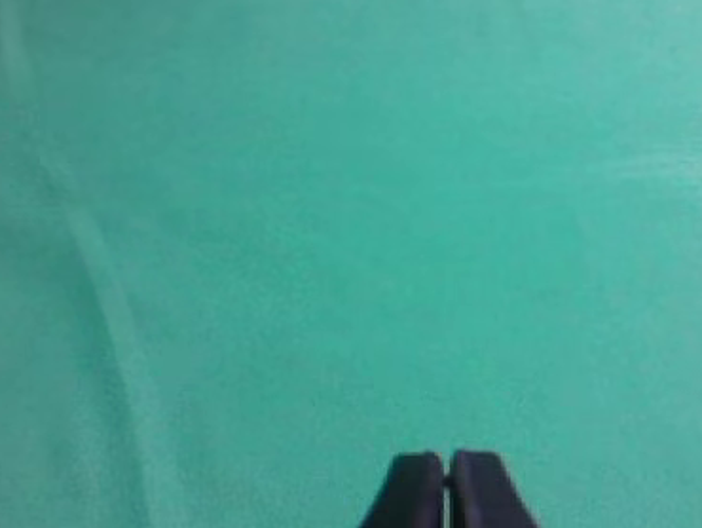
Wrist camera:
The z-distance from the camera to the spot at pixel (691, 130) is 39.5 cm.
In this image, the spot at pixel (283, 69) is behind the spot at pixel (535, 301) by roughly 12.9 cm.
From the lens, the spot at pixel (105, 270) is about 36.1 cm away.
